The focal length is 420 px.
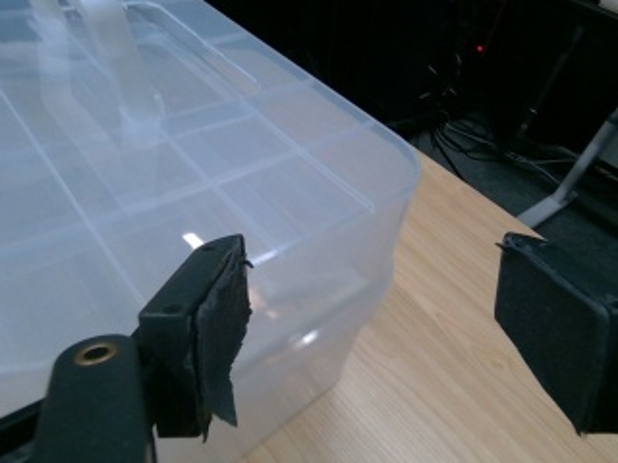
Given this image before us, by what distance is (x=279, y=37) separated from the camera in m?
1.512

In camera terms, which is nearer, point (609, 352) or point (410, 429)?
point (609, 352)

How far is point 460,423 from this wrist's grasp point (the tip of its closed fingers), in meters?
0.231

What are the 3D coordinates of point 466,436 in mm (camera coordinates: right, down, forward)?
(107, 140, 277)

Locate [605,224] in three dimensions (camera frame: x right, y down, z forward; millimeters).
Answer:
(1163, -27, 1563)

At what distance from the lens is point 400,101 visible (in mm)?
1670

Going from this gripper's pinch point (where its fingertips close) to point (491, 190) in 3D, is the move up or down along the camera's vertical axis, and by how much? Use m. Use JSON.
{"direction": "up", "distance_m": 0.172}

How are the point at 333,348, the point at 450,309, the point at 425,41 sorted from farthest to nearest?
1. the point at 425,41
2. the point at 450,309
3. the point at 333,348

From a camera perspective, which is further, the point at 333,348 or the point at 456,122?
the point at 456,122

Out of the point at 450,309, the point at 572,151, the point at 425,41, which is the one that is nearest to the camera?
the point at 450,309

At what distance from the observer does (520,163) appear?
5.807ft

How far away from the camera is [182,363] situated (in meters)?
0.068

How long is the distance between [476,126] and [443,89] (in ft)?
0.910

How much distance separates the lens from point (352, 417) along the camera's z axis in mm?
278

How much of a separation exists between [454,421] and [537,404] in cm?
7.1

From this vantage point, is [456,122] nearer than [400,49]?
No

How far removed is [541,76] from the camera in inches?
62.45

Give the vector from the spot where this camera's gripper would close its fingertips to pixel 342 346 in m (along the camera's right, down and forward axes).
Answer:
(0.004, 0.062, 0.138)

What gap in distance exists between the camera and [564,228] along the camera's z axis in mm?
1512

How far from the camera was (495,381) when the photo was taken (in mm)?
309

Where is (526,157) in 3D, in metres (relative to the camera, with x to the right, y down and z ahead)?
(0.965, -0.331, 1.796)

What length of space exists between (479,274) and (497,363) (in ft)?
0.302

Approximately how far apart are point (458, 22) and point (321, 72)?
0.591 meters

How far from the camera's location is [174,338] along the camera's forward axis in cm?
6.7

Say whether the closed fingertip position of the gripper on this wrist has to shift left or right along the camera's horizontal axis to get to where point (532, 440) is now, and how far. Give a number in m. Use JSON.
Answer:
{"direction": "right", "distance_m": 0.139}

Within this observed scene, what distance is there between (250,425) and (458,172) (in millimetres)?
1612
